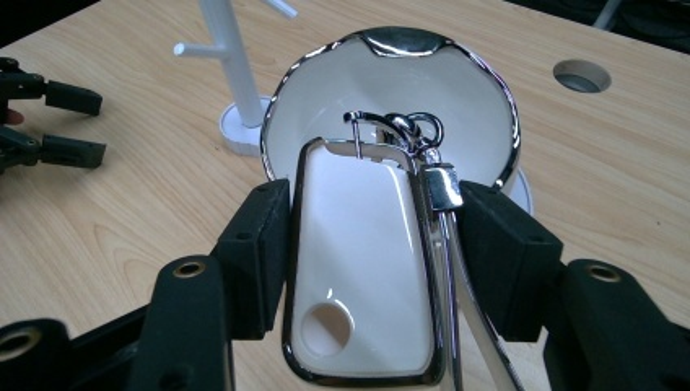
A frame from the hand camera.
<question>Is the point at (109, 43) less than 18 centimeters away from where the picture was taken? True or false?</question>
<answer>False</answer>
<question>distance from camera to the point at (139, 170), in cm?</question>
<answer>29.6 centimeters</answer>
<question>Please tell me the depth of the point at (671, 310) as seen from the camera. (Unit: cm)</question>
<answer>20.9 centimeters</answer>
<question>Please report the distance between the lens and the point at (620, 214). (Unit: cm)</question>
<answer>24.6 centimeters</answer>
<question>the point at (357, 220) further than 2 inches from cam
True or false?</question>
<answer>True</answer>
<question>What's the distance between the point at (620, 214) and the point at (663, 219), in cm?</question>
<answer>2.6 centimeters</answer>
